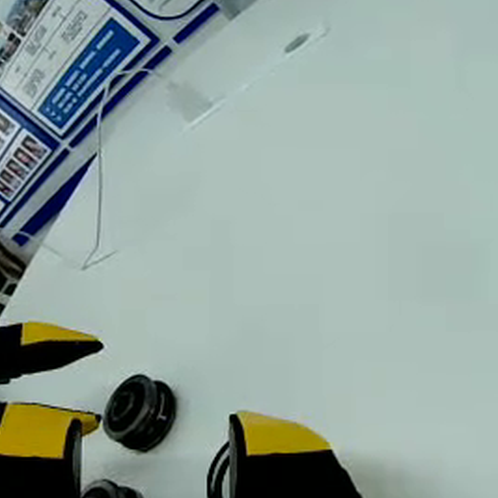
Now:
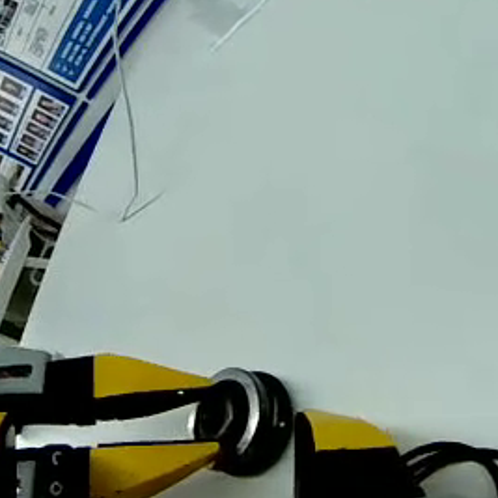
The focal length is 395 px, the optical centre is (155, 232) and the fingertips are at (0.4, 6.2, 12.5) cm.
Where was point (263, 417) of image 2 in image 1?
[151, 409]
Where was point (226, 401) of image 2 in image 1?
[131, 395]
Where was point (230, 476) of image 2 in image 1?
[126, 449]
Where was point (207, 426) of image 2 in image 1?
[115, 410]
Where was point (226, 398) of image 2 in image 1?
[131, 393]
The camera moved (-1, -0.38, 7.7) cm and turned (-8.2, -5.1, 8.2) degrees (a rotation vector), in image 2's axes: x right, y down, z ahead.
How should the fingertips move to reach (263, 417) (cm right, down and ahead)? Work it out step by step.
In image 1: (151, 409)
Lens distortion: noticeable, but triangulation still works here
Without the rotation = (151, 409) rotated by (8.2, 5.1, -8.2) degrees = (206, 342)
Shift in y = 342 - 417 = -75 px
Pixels from centre = 342 - 232 = 110 px
Depth = (focal length × move down - pixels from centre × move ahead) / shift = (395 × (-0.38) - 110 × 7.7) / (-75) = (-150.1 - 847) / (-75) = -997.1 / (-75) = 13.3 cm
Right of the camera ≈ 4.1 cm
Down from the camera ≈ 6.9 cm
From the fingertips = (right, down, depth) - fingertips = (4.1, 6.9, 13.3) - (0.4, 6.2, 12.5) = (3.7, 0.7, 0.8) cm
Between the fingers? maybe
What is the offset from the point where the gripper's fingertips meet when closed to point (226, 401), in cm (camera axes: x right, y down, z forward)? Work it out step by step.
In image 1: (131, 395)
Lens distortion: noticeable, but triangulation still works here
Without the rotation = (131, 395) rotated by (8.2, 5.1, -8.2) degrees = (185, 332)
Shift in y = 332 - 401 = -69 px
Pixels from centre = 332 - 232 = 100 px
Depth = (focal length × move down - pixels from centre × move ahead) / shift = (395 × (-0.38) - 100 × 7.7) / (-69) = (-150.1 - 770) / (-69) = -920.1 / (-69) = 13.3 cm
Right of the camera ≈ 2.6 cm
Down from the camera ≈ 6.2 cm
From the fingertips = (right, down, depth) - fingertips = (2.6, 6.2, 13.3) - (0.4, 6.2, 12.5) = (2.2, 0.0, 0.8) cm
Between the fingers? maybe
